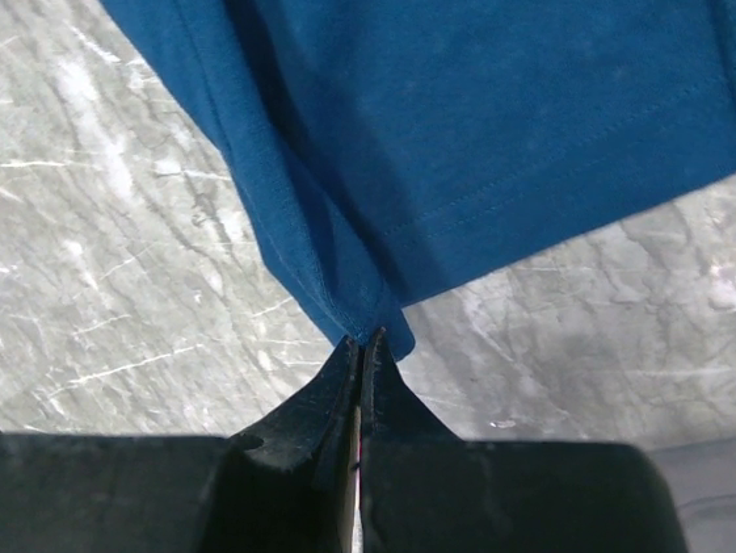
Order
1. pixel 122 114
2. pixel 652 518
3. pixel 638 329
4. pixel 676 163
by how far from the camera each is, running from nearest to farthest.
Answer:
pixel 652 518, pixel 676 163, pixel 638 329, pixel 122 114

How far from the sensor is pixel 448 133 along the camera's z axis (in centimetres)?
14.7

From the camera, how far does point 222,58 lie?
0.493 feet

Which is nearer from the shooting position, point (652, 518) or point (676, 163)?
point (652, 518)

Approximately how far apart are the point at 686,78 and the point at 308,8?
99 mm

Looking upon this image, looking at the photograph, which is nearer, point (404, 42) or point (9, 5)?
point (404, 42)

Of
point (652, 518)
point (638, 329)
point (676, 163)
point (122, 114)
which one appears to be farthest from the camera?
point (122, 114)

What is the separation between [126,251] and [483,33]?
154mm

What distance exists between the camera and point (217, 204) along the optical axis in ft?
0.60

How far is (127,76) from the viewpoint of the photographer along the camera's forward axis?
172 mm

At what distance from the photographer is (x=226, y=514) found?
1.38 inches

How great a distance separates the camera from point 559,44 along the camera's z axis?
5.06 inches

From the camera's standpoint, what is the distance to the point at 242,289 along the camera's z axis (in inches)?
7.73

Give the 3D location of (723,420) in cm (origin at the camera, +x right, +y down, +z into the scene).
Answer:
(11.5, 4.7, 16.1)

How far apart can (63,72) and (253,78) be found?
76mm

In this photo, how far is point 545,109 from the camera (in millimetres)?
136

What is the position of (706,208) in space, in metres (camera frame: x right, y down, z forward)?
(0.092, -0.019, 0.137)

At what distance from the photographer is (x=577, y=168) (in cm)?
14.1

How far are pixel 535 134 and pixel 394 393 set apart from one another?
0.08m

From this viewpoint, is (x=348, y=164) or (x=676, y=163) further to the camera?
(x=348, y=164)

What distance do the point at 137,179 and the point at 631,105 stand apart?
16.3 centimetres

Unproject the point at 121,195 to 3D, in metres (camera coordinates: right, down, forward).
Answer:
(-0.092, -0.030, 0.194)
